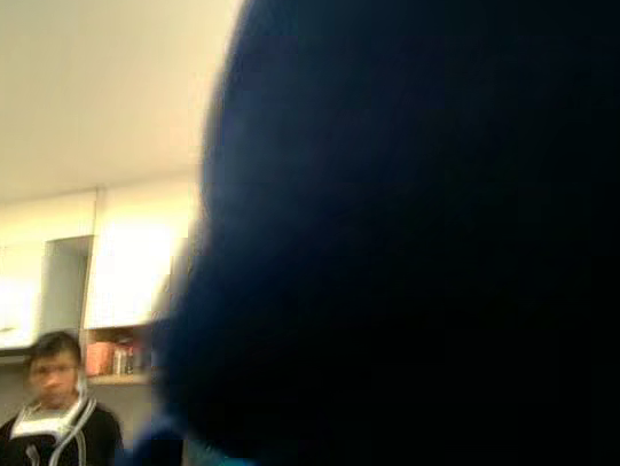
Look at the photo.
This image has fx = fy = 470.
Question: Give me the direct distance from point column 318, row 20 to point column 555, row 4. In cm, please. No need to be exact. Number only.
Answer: 3

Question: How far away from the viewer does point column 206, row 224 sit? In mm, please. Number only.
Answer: 78

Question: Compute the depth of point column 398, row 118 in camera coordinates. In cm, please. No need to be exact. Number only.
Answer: 7

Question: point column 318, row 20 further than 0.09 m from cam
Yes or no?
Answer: no

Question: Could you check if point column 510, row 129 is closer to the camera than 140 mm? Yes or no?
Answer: yes

